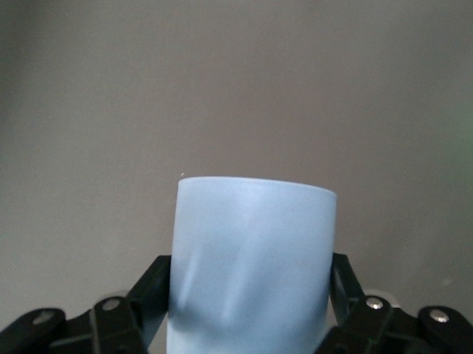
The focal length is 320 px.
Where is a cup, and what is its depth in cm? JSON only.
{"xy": [253, 238], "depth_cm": 11.3}
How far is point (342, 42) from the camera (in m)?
0.497
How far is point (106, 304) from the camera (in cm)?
10.7
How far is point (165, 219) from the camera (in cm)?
56.8
